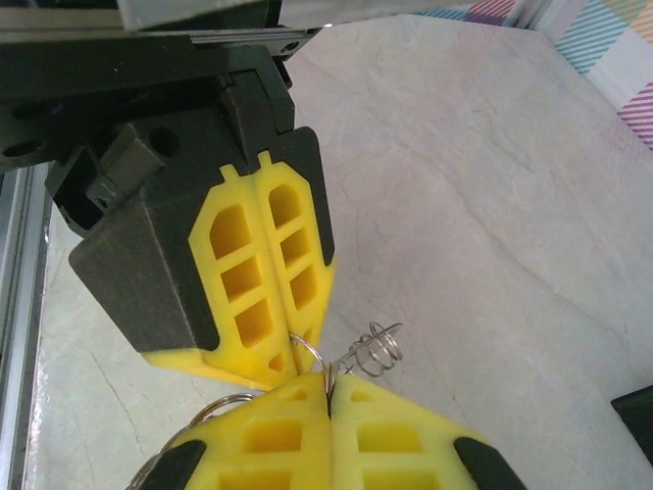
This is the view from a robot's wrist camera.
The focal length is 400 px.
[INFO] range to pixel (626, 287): 15 in.
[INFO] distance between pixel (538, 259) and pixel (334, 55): 13 in.
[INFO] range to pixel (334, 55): 19 in.
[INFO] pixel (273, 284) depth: 4 in.
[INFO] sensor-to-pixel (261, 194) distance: 4 in.
